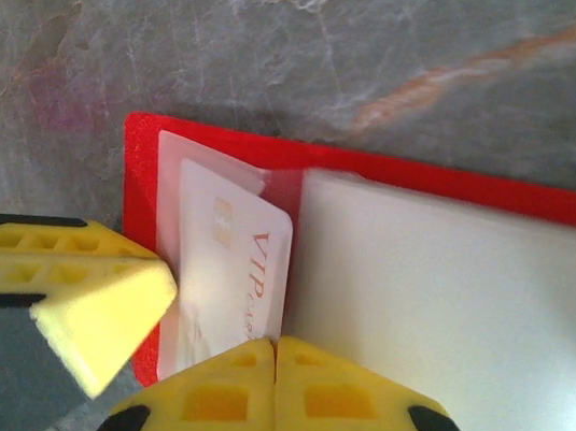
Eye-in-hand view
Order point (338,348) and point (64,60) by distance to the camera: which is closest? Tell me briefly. Between point (338,348) and point (64,60), the one that comes first in depth is point (338,348).
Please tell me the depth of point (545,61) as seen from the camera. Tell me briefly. Point (545,61) lies at roughly 0.072 m from the camera.
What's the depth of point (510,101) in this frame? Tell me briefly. The estimated depth of point (510,101) from the camera is 0.076 m.
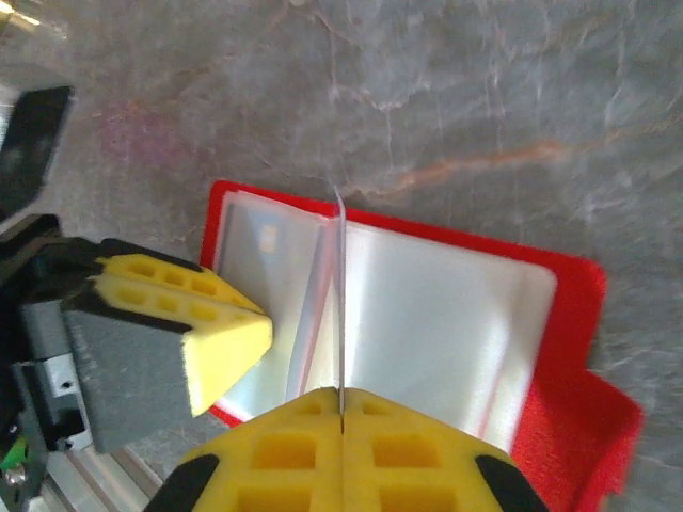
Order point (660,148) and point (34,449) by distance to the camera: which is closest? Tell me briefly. Between point (660,148) and point (34,449), the one that comes first in depth is point (660,148).
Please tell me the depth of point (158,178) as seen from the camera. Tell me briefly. Point (158,178) lies at roughly 0.230 m from the camera.
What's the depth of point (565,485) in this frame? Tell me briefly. The estimated depth of point (565,485) from the camera is 0.113 m.
